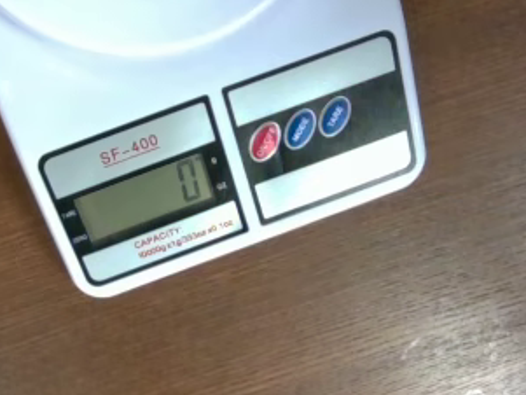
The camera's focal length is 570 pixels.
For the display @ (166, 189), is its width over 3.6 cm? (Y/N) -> N
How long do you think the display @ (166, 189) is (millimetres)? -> Lengthwise, the display @ (166, 189) comes in at around 52 mm.
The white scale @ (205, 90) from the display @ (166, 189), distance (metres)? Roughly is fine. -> The 3D distance between the white scale @ (205, 90) and the display @ (166, 189) comes to 0.04 m.
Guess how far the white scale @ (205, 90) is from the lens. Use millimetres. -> The camera is separated from the white scale @ (205, 90) by 210 mm.
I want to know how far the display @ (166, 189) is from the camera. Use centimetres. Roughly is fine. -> Along the camera's viewing axis, the display @ (166, 189) is 22 cm out.
